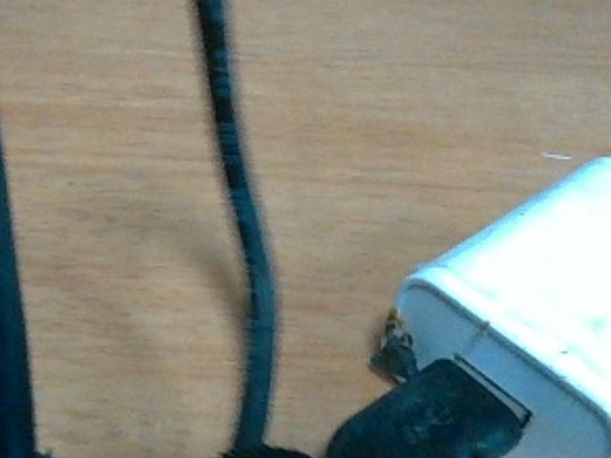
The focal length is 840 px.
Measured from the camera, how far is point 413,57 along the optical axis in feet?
0.703

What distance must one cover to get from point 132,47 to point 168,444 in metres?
0.117

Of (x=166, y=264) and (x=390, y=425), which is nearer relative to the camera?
(x=390, y=425)

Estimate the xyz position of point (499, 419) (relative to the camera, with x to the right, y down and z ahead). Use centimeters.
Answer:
(2.4, 2.4, 10.7)

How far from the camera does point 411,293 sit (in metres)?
0.121

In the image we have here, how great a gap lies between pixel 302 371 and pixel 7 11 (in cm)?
13.6

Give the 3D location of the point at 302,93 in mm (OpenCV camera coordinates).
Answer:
(-1, -30, 195)

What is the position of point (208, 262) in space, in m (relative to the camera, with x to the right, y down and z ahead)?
(-0.017, 0.006, 0.147)

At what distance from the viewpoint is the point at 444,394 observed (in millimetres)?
109

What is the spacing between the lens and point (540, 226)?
0.425 ft

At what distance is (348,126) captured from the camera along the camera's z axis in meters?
0.186

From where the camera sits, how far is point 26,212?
15.1 cm

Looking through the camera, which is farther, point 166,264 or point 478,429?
point 166,264

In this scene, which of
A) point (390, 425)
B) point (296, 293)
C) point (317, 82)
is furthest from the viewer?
point (317, 82)

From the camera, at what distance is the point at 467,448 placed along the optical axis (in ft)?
0.335

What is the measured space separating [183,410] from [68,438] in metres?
0.017

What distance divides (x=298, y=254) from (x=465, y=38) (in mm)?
99

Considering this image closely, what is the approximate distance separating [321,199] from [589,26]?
0.112 metres

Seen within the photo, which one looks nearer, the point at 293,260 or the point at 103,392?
the point at 103,392

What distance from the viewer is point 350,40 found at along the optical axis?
218 millimetres

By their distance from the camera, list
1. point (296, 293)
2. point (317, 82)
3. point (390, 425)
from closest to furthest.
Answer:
point (390, 425)
point (296, 293)
point (317, 82)

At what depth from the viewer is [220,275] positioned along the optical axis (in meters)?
0.145
